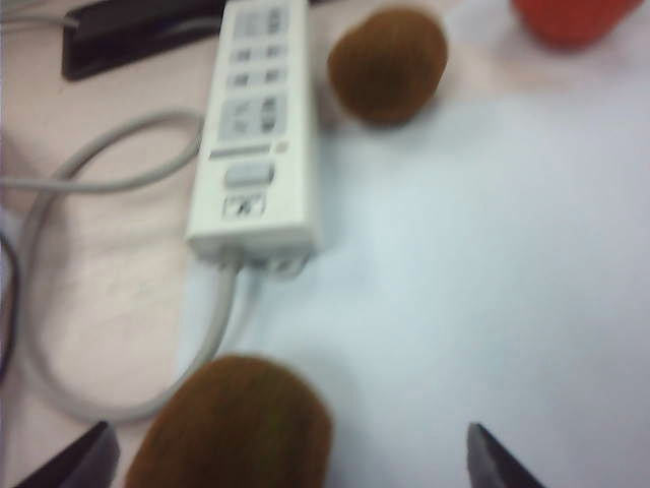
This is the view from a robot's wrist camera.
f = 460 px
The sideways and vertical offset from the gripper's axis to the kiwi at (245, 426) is 1.7 cm left and 3.1 cm down.
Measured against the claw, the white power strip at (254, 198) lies left.
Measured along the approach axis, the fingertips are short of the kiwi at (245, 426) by 2.7 cm.
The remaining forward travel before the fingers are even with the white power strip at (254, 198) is 12.2 cm.
